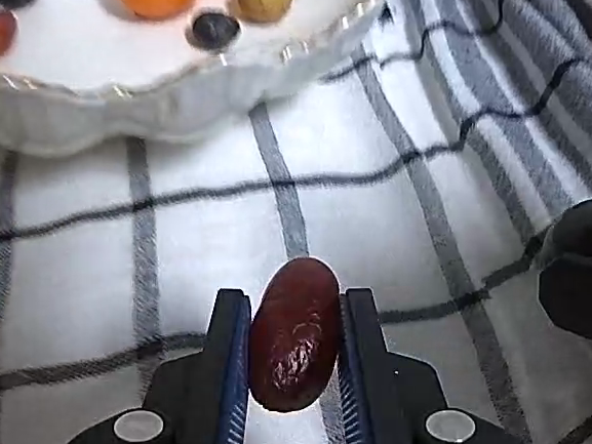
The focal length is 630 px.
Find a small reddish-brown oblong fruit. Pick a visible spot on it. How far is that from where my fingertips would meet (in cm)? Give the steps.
Where the fingertips would meet: pixel (291, 310), depth ≈ 13.1 cm
Small reddish-brown oblong fruit: pixel (297, 321), depth ≈ 11.8 cm
Forward = object depth - fingertip depth = 11.8 - 13.1 = -1.3 cm
Right of the fingertips ≈ 0.1 cm
Down from the fingertips ≈ -0.1 cm
Total distance = √(forward² + right² + down²) = √((-1.3)² + 0.1² + (-0.1)²) = 1.3 cm
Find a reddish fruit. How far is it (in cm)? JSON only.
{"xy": [0, 30], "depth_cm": 26.7}
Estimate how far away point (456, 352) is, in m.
0.196
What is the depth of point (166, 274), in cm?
20.9
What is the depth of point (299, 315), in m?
0.119
